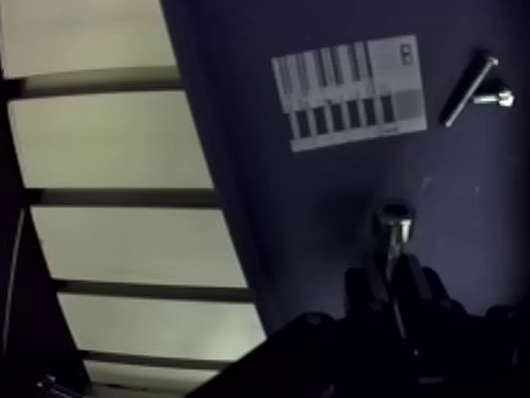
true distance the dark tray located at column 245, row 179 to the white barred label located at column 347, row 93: 0.050 metres.
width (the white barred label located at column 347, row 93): 0.050 metres.
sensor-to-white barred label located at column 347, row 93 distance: 0.157 metres.
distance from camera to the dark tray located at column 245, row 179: 0.173 metres.
